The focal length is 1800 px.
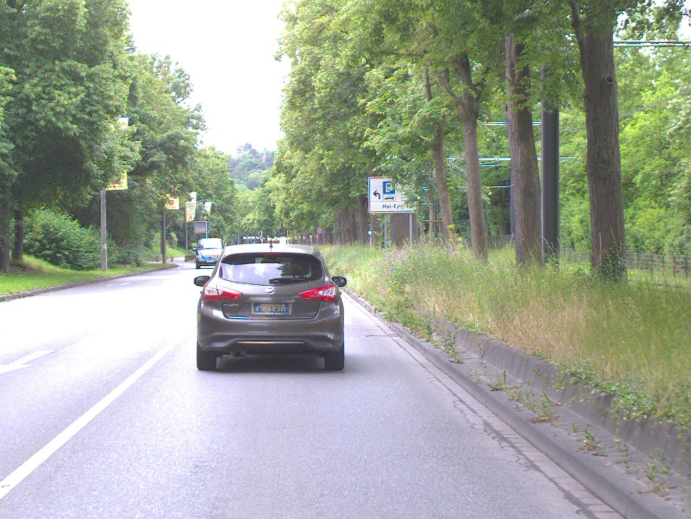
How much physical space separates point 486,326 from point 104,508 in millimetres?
13903

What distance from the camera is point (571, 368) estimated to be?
16425mm

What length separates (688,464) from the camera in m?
10.7

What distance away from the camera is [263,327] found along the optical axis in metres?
20.3

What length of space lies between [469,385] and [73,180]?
55274mm

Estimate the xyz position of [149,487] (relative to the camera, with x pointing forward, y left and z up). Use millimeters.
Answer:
(11421, 1248, -1439)

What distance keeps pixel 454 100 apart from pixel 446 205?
8.90m

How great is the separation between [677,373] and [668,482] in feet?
6.41

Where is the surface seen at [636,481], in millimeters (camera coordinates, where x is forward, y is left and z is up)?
(10790, -1733, -1313)

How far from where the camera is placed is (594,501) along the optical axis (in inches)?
430

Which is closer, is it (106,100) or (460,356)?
(460,356)

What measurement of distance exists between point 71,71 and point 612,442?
189 feet

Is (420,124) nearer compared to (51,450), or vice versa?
(51,450)

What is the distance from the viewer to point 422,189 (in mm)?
62592

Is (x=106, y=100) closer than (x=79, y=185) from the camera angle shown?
Yes

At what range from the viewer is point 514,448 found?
13.8m

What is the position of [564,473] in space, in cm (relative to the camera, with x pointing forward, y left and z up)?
(1220, -148, -143)

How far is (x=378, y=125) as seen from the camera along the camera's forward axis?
61.7 metres

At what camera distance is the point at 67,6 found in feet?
222

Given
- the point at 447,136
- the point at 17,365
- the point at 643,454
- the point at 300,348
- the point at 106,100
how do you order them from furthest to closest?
the point at 106,100 → the point at 447,136 → the point at 17,365 → the point at 300,348 → the point at 643,454

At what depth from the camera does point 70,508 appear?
10.4 metres

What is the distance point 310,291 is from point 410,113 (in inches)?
1215

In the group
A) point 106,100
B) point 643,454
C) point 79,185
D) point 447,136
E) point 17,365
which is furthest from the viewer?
point 79,185
